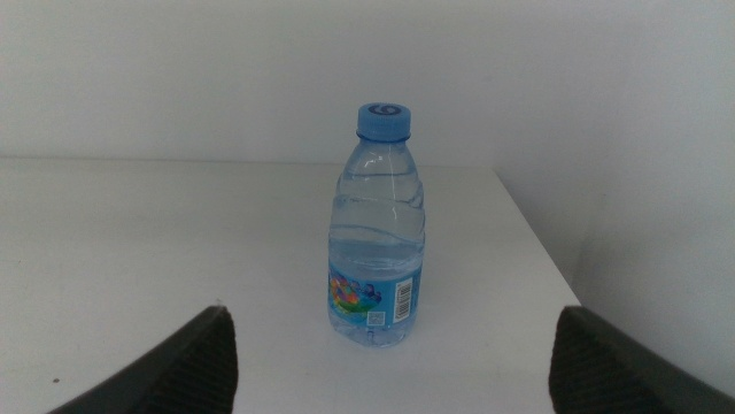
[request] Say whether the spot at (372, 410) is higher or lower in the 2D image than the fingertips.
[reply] In the 2D image, the spot at (372, 410) appears lower than the fingertips.
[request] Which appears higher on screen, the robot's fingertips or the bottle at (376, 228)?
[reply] The bottle at (376, 228) is higher in the picture.
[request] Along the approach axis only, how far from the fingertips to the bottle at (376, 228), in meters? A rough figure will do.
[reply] The gripper's remaining advance to be level with the bottle at (376, 228) is 0.20 meters.
